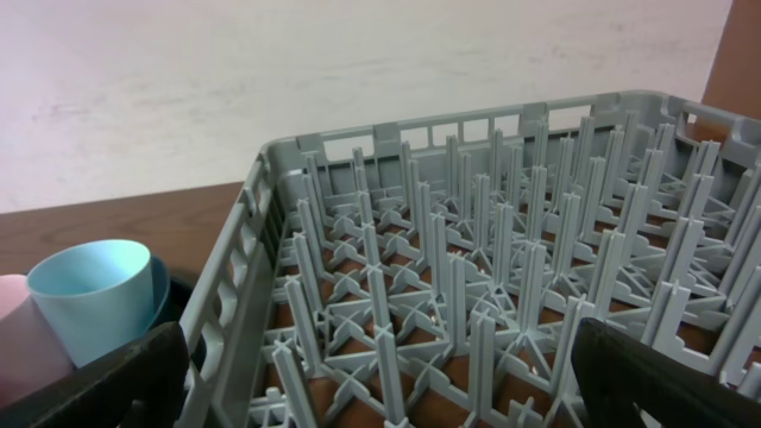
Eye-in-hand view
Input: Would the light blue cup @ (90, 321) be on the right or left hand side of a person looking over the camera's shoulder?
Output: left
Input: Would the light blue cup @ (90, 321) have to move rightward in the picture to reach its centre?
Output: yes
